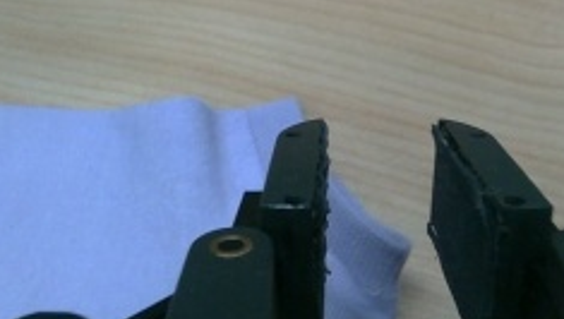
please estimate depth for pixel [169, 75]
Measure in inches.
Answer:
Roughly 7.2 in from the viewpoint.
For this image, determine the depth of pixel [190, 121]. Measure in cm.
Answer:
Looks like 16.7 cm.
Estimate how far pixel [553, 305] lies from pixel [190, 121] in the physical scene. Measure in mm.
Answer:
Best guess: 123 mm.
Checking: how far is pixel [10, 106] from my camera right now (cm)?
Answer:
The depth is 18.2 cm.
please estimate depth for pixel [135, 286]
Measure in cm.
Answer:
It's 14.5 cm away.
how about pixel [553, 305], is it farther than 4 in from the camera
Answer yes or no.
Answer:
no
